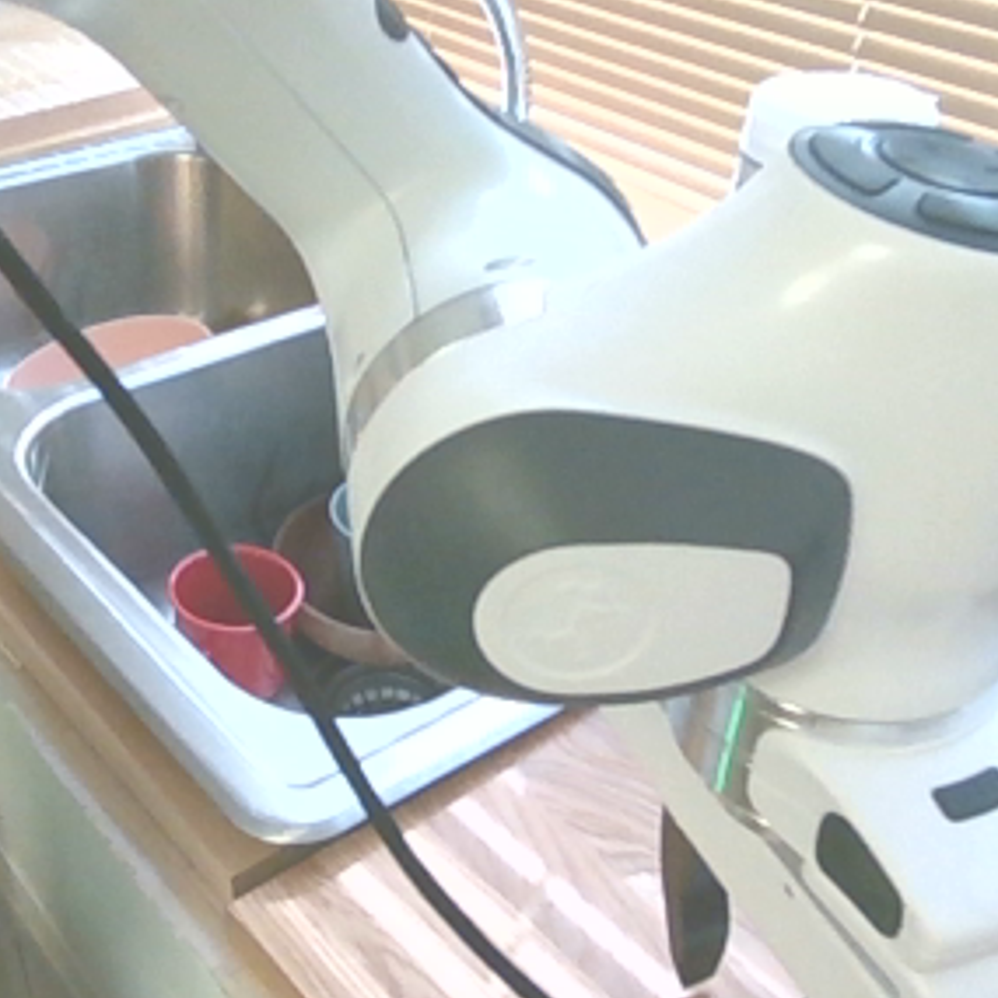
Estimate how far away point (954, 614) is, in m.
0.33
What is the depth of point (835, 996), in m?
0.40
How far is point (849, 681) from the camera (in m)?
0.34
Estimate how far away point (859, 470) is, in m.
0.30
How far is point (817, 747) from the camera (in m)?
0.35
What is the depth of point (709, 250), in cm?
30.0
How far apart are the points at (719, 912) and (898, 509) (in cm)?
25.4
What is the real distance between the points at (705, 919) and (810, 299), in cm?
29.9
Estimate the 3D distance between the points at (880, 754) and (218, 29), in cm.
24.6
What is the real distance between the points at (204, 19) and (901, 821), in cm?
26.1
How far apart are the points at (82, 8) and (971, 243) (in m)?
0.20
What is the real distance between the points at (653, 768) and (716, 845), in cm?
4.0
